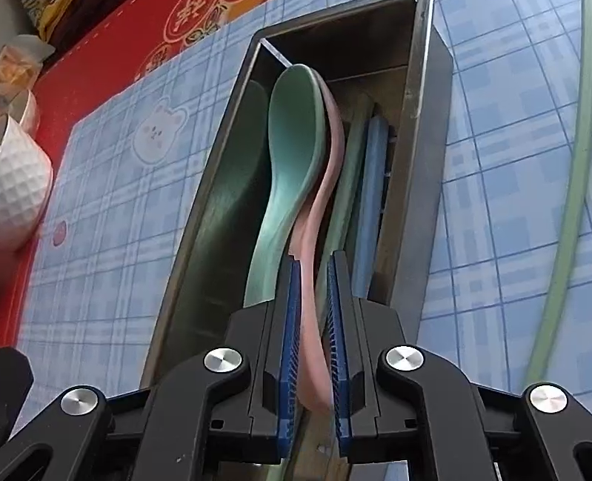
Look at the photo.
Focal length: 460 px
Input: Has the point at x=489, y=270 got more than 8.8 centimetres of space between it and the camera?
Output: yes
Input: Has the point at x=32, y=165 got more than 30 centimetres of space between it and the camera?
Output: yes
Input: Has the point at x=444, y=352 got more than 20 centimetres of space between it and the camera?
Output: no
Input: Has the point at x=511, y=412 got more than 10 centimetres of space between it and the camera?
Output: no
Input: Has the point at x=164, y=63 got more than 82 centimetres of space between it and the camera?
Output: no
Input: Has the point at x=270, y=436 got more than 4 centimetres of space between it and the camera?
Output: yes
